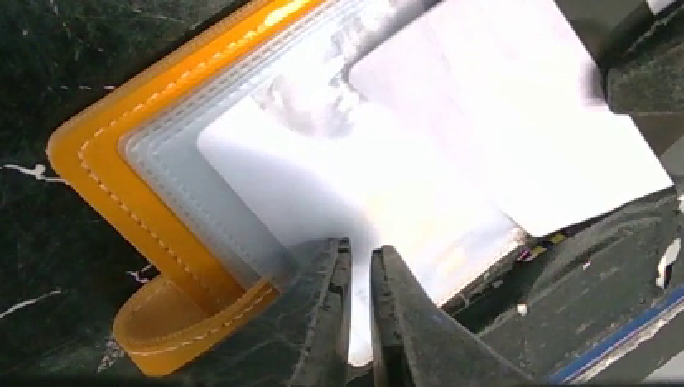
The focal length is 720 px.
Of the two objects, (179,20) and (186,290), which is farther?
(186,290)

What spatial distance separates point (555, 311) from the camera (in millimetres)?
250

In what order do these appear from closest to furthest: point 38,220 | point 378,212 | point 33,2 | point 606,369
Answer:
point 33,2
point 38,220
point 378,212
point 606,369

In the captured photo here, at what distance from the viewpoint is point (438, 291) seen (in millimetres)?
177

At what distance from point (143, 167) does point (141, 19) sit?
2.4 centimetres

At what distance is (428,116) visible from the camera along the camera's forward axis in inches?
5.43

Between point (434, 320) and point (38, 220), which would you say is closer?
point (434, 320)

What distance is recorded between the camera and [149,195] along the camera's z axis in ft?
0.401

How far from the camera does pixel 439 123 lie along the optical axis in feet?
0.460

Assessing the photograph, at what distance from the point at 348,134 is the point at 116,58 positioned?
44mm

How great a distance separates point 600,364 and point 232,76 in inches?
8.87

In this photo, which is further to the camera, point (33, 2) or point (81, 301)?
point (81, 301)

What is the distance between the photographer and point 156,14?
0.109 m

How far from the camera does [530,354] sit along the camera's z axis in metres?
0.259

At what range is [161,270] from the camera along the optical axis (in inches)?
5.24

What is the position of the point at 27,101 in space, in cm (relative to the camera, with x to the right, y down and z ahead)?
(-4.7, -1.4, 10.7)

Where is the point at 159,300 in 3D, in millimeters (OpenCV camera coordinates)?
(-35, 20, 139)

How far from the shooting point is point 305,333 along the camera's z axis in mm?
95

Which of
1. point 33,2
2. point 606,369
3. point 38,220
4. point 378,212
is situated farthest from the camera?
point 606,369

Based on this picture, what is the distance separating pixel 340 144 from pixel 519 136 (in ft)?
0.129

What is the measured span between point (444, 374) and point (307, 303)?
0.032 m

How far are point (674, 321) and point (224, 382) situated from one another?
27.5 cm

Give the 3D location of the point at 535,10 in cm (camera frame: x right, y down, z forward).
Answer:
(3.4, -3.2, 12.2)
